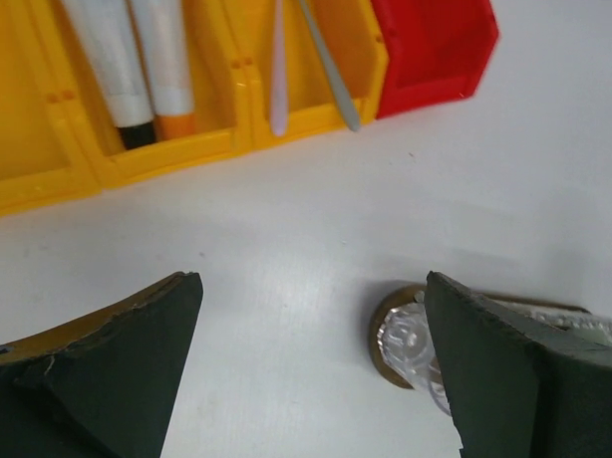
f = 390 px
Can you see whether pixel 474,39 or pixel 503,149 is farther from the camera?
pixel 503,149
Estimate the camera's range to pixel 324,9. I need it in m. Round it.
0.36
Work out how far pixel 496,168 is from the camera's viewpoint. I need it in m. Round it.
0.45
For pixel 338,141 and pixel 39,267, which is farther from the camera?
pixel 338,141
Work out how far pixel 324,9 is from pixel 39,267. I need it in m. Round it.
0.33
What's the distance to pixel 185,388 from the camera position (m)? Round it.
0.33
